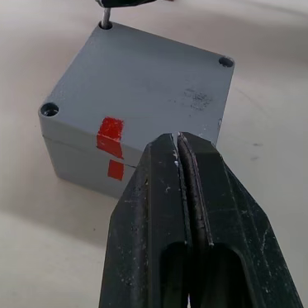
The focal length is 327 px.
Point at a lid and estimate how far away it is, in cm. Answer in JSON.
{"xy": [157, 88], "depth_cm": 15.1}
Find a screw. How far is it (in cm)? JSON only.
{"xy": [105, 24], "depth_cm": 17.3}
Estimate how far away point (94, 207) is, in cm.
16.7
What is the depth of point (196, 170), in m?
0.072
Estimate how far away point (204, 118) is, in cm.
14.4
